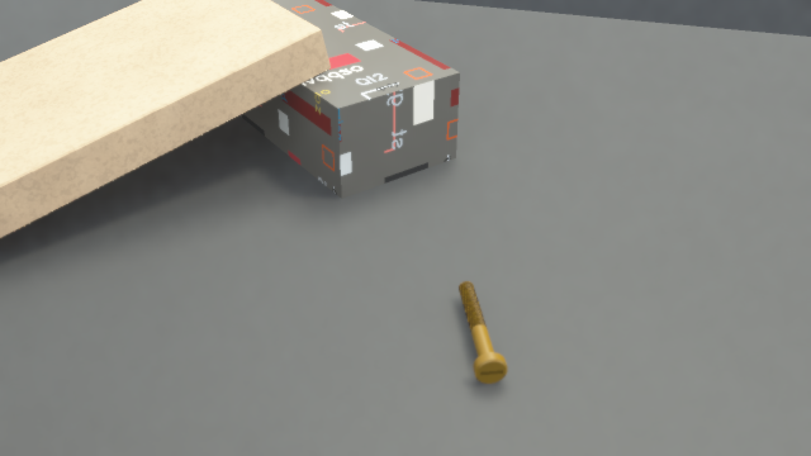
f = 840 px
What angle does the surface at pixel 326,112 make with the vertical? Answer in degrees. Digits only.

0

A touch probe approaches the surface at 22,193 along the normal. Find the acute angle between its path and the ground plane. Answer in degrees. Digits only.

0

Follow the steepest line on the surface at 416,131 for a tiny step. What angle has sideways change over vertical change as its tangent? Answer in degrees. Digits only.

0

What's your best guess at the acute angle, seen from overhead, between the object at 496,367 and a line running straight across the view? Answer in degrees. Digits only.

83

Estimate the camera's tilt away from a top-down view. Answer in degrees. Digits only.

56

